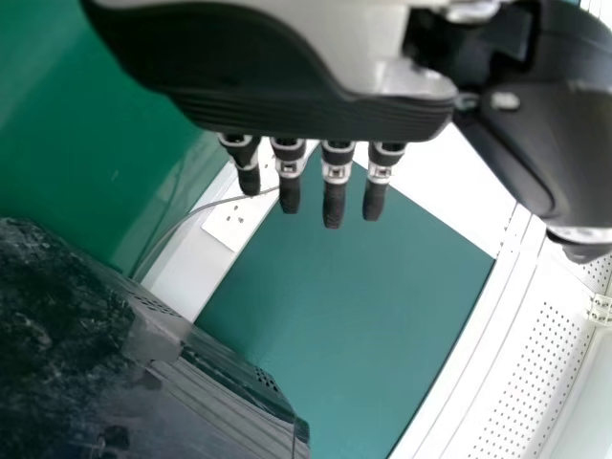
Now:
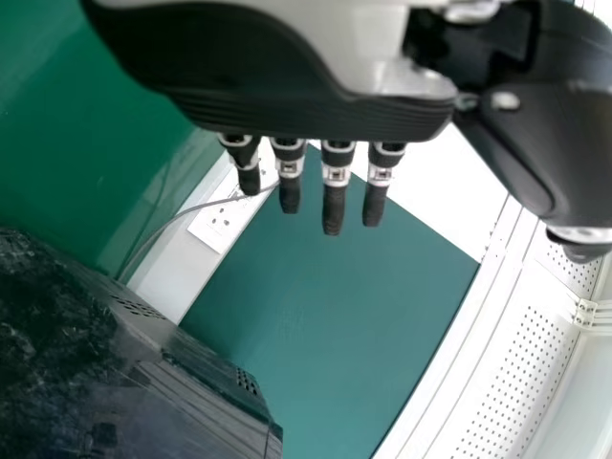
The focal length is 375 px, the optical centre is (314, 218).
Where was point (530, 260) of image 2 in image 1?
[545, 256]
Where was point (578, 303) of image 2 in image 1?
[593, 298]
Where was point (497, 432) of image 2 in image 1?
[514, 430]
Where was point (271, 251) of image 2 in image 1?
[286, 248]
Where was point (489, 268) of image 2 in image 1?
[504, 263]
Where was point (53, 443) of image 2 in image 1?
[71, 438]
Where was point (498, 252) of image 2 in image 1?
[513, 248]
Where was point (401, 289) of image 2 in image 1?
[417, 285]
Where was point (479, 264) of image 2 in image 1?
[494, 260]
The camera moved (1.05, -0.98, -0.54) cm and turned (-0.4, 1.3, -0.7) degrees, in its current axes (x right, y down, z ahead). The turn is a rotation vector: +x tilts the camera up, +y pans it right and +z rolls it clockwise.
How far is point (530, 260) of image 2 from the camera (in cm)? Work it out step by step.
Same point in image 1: (545, 256)
Lens distortion: too large to triangulate
Estimated depth ≈ 74.0 cm
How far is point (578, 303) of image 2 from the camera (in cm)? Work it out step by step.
Same point in image 1: (593, 298)
Lens distortion: too large to triangulate
Estimated depth ≈ 76.7 cm
